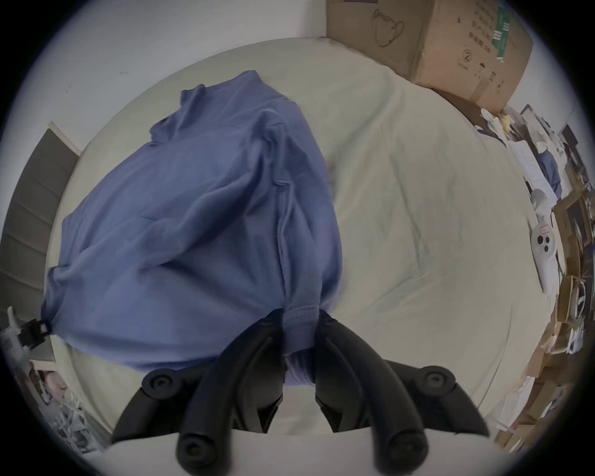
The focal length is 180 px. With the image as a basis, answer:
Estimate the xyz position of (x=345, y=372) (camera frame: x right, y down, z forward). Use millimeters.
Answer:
(19, 51, 53)

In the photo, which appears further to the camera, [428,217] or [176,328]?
[428,217]

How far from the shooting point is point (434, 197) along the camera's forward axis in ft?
0.448

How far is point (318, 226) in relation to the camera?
0.399 feet

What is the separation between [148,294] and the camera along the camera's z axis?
119mm

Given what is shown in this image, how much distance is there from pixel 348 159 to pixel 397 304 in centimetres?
13.3

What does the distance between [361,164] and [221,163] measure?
0.439 ft

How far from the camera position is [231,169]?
14.3 centimetres

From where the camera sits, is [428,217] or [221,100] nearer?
[428,217]

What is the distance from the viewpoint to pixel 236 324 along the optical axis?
0.112 m

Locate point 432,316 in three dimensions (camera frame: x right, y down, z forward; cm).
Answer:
(11.0, 6.3, 10.7)

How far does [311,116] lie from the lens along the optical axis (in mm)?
177

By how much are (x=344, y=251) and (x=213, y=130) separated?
19.9 centimetres

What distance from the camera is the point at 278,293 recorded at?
0.115 m

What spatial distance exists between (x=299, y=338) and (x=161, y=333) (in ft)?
0.403

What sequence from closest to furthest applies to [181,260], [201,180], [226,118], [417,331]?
[417,331], [181,260], [201,180], [226,118]

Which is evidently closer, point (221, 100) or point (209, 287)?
point (209, 287)

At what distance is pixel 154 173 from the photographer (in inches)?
6.38

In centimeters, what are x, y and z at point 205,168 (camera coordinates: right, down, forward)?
(-9.2, -7.0, 15.4)

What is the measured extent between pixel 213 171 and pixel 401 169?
184mm

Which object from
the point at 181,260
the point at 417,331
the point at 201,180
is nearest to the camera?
the point at 417,331

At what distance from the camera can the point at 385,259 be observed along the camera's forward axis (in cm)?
12.3
